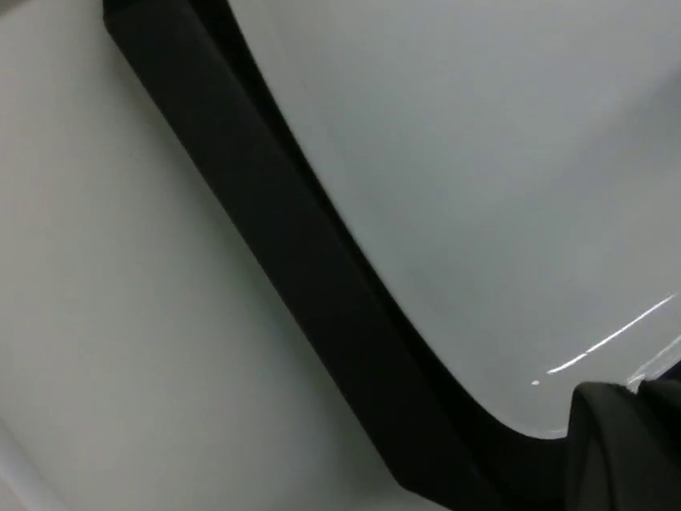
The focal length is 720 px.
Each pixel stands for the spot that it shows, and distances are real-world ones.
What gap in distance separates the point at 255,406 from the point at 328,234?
65mm

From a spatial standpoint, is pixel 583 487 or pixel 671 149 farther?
pixel 671 149

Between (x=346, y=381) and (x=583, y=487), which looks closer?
(x=583, y=487)

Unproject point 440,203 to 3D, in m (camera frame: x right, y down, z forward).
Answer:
(0.037, -0.019, 0.266)

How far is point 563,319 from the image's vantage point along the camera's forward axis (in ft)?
0.918

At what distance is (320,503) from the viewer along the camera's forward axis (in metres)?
0.259

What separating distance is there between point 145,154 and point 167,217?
2.2 cm

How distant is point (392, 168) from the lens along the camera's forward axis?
0.260 metres

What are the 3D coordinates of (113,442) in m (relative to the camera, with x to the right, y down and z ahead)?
(-0.075, 0.062, 0.240)

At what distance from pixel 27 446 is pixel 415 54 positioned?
0.187 metres

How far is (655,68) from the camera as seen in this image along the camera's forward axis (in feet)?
0.943

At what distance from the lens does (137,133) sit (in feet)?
0.785

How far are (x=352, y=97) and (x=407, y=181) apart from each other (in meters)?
0.036

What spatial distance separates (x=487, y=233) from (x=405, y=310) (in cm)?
4.3

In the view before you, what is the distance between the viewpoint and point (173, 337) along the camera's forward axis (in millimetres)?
244

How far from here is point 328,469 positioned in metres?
0.259

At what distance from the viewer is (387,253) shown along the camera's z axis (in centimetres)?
26.1

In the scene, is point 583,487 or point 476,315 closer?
point 583,487

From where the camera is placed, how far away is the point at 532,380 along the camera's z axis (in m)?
0.277

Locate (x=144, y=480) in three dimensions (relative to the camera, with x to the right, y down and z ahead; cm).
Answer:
(-6.6, 7.5, 24.3)

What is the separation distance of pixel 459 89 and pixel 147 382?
15.2 cm
